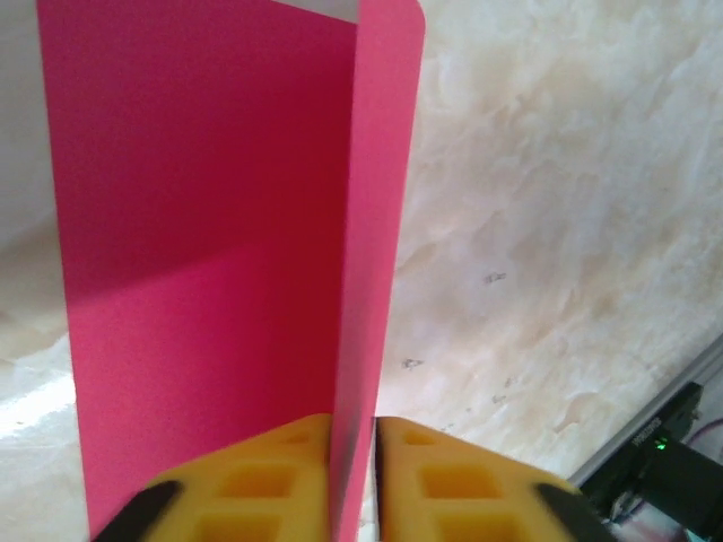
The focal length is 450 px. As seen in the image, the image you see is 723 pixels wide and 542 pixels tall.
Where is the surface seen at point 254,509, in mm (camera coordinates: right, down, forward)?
(-13, 31, 59)

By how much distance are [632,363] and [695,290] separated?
0.091 meters

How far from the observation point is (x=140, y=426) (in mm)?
123

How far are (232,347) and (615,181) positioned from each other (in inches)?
8.16

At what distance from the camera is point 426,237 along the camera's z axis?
0.164 m

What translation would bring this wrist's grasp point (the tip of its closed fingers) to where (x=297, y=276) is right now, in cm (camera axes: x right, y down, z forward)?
(-1.7, -3.4, 3.6)

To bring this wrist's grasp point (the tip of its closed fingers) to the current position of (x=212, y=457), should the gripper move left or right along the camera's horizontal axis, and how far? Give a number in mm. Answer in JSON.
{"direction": "left", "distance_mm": 23}

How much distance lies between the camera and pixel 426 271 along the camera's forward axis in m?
0.170

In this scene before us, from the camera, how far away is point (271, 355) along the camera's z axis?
0.135 m

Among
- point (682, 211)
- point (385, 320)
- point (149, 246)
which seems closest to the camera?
point (149, 246)

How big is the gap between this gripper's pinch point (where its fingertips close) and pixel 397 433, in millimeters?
16

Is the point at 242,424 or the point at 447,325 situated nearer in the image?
the point at 242,424

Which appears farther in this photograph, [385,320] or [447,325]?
[447,325]

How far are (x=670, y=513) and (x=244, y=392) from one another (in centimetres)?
42.3

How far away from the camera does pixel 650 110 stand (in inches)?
8.75

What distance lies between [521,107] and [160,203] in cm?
13.5

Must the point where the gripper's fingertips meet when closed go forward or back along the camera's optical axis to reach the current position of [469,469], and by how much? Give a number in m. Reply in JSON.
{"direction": "back", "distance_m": 0.023}

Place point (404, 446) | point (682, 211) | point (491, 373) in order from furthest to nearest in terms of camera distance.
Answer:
1. point (682, 211)
2. point (491, 373)
3. point (404, 446)

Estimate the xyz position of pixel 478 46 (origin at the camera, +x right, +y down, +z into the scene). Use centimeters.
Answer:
(4.2, -7.6, 14.7)

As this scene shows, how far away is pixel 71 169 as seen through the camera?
9.5 centimetres

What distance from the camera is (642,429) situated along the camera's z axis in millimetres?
393

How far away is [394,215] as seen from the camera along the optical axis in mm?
149

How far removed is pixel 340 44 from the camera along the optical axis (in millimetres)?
114

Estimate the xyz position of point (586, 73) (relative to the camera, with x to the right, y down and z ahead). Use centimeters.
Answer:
(9.7, -8.4, 18.4)

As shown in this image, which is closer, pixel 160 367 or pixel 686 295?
pixel 160 367
